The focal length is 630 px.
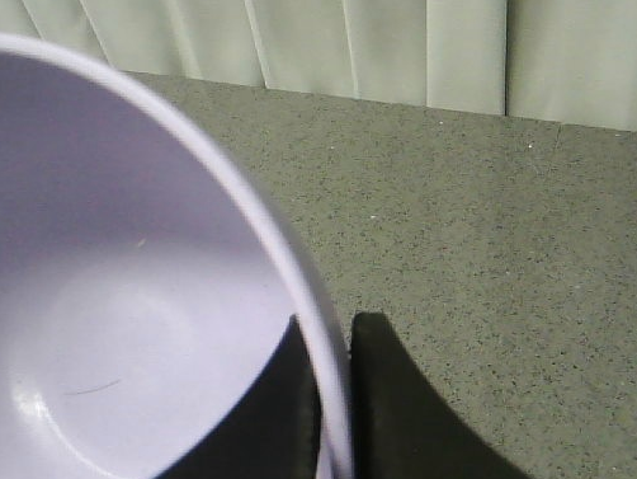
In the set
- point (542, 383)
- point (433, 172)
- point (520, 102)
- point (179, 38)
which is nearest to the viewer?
point (542, 383)

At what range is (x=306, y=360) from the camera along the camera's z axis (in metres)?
0.097

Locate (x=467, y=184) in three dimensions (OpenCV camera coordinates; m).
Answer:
(0.156, -0.057, 0.652)

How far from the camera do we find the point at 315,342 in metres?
0.099

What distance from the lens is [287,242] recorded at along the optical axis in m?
0.099

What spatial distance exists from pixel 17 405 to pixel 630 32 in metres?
0.649

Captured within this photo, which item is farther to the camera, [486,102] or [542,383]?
[486,102]

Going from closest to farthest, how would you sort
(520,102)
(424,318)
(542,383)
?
(542,383) → (424,318) → (520,102)

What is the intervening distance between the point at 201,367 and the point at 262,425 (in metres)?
0.079

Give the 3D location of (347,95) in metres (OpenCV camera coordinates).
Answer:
(0.037, -0.188, 0.814)

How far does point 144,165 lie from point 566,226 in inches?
20.75

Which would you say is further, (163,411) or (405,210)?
(405,210)

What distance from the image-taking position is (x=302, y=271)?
9.8 centimetres

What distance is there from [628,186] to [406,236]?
0.744ft

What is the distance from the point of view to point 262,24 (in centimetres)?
78.4

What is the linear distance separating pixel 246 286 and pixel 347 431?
0.058 meters

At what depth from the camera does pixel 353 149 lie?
72.3 centimetres

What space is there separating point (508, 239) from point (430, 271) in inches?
3.24

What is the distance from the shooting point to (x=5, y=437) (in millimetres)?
160

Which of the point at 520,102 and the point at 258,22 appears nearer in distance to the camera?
the point at 520,102

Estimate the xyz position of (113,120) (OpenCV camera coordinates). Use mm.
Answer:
(-42, -25, 129)

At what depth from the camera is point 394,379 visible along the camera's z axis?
0.092 meters

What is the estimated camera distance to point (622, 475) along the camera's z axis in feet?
1.402
